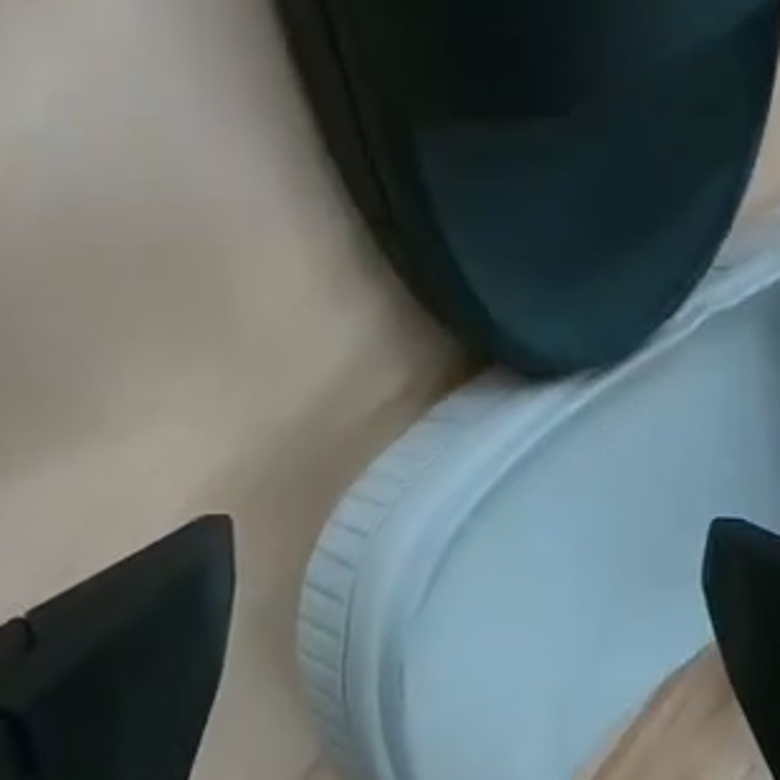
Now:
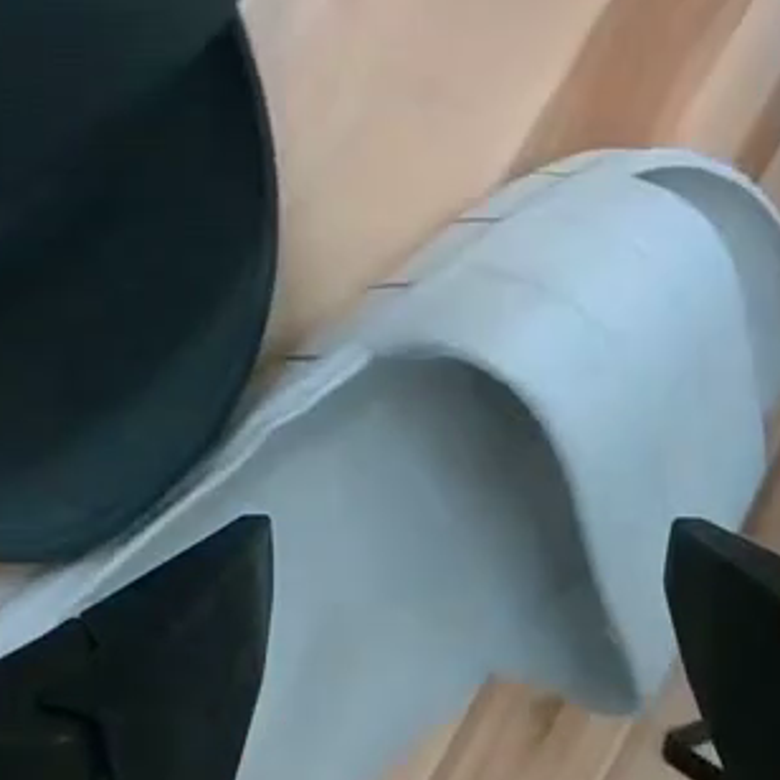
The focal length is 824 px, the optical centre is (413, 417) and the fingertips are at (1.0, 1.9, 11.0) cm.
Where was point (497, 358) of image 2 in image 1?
out of view
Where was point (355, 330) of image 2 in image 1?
[763, 249]
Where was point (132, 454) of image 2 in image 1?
[622, 301]
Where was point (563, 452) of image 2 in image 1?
out of view
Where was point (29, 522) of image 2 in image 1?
[543, 332]
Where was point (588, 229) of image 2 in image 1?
out of view
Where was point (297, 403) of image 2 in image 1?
[732, 295]
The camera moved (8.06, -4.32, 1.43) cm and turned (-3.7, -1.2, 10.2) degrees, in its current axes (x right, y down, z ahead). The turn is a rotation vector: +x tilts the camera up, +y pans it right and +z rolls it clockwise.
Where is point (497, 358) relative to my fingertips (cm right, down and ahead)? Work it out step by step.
Match in image 1: out of view, so can't triangulate
Depth ≈ 14.1 cm
Right of the camera = (x - centre x) · depth / focal length = (497 - 413) · 14.1 / 824 = 1.4 cm
Down from the camera = (y - centre y) · depth / focal length = (358 - 417) · 14.1 / 824 = -1.0 cm
From the fingertips = (right, down, depth) - fingertips = (1.4, -1.0, 14.1) - (1.0, 1.9, 11.0) = (0.4, -2.9, 3.1) cm
Between the fingers? no
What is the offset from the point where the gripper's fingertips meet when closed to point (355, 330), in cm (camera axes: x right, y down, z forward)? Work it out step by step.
Match in image 1: (763, 249)
Lens distortion: small
Without the rotation = (763, 249) rotated by (3.7, 1.2, -10.2) degrees = (749, 128)
Shift in x = 749 - 355 = 394 px
Pixels from centre = 749 - 413 = 336 px
Depth = (focal length · move right - pixels from centre · move ahead) / shift = (824 · 8.06 - 336 · 1.43) / 394 = (6641.44 - 480.48) / 394 = 6160.96 / 394 = 15.6 cm
Right of the camera = (x - centre x) · depth / focal length = (355 - 413) · 15.6 / 824 = -1.1 cm
Down from the camera = (y - centre y) · depth / focal length = (330 - 417) · 15.6 / 824 = -1.6 cm
From the fingertips = (right, down, depth) - fingertips = (-1.1, -1.6, 15.6) - (1.0, 1.9, 11.0) = (-2.1, -3.5, 4.6) cm
Between the fingers? no
